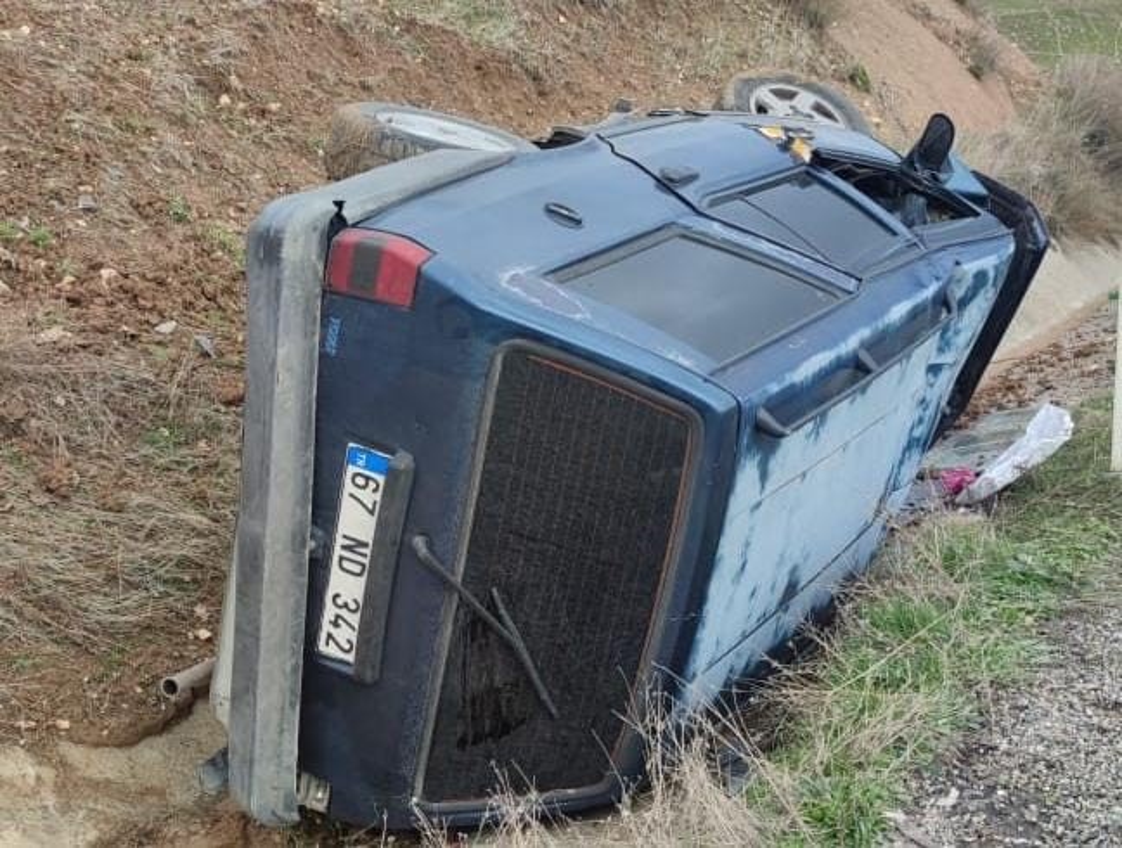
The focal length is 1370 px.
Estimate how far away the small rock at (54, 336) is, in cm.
564.6
